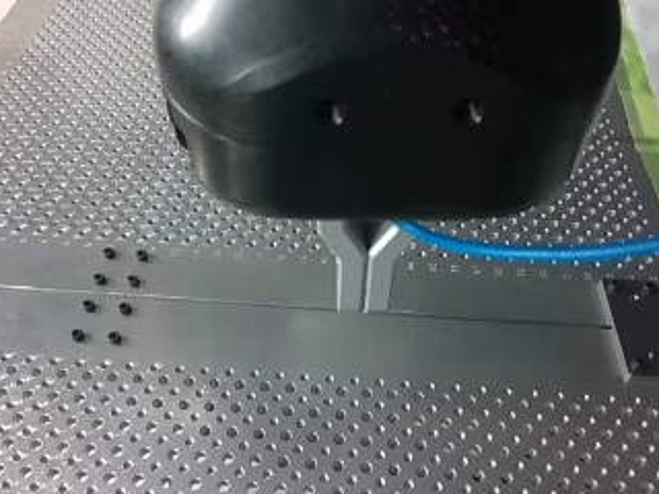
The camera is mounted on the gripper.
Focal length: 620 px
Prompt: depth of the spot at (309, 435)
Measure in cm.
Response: 46.3

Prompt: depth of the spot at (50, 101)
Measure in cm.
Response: 72.2

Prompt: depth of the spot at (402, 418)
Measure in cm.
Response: 47.2

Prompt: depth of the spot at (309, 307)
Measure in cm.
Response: 54.0

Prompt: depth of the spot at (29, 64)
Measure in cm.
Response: 77.1

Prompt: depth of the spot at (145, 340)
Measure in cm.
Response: 51.2

